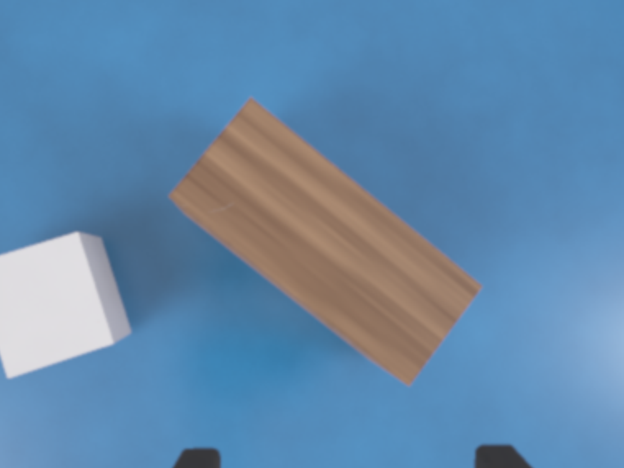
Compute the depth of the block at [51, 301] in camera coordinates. 0.18 m.
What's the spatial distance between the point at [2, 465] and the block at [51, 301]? 0.08 m.
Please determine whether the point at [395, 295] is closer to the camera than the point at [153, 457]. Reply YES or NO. YES.
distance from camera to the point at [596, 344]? 0.24 m.
